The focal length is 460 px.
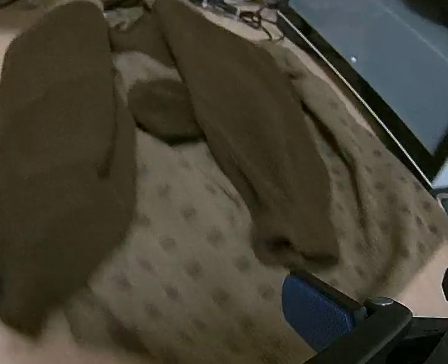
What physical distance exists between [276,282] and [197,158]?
105 millimetres

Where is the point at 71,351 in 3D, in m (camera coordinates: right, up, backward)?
(-0.079, -0.092, -0.226)

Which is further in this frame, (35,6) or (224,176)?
(35,6)

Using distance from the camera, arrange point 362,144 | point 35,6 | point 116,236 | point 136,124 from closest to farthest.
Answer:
point 116,236 < point 136,124 < point 362,144 < point 35,6

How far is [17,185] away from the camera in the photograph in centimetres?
24.3

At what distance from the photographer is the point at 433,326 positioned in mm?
92

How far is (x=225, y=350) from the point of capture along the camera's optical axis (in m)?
0.25

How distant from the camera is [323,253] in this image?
0.30m

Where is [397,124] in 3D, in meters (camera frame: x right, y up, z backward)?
(0.183, 0.057, -0.451)

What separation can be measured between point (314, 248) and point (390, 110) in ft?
0.77

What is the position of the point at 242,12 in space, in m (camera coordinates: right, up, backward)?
(0.032, 0.232, -0.604)

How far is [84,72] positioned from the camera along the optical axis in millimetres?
327

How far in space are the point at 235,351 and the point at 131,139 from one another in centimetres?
15.7

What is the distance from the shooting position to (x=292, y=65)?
1.505ft

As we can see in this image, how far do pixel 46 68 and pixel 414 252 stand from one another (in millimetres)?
322

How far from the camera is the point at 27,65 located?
320 mm

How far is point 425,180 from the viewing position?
0.42 m

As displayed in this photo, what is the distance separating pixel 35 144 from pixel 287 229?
16.7 cm

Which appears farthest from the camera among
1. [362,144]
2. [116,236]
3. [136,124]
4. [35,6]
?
[35,6]

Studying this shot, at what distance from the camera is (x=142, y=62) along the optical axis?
1.281 ft

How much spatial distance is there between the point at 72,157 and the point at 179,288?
100 millimetres

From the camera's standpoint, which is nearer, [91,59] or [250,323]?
[250,323]

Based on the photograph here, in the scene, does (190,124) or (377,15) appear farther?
(377,15)
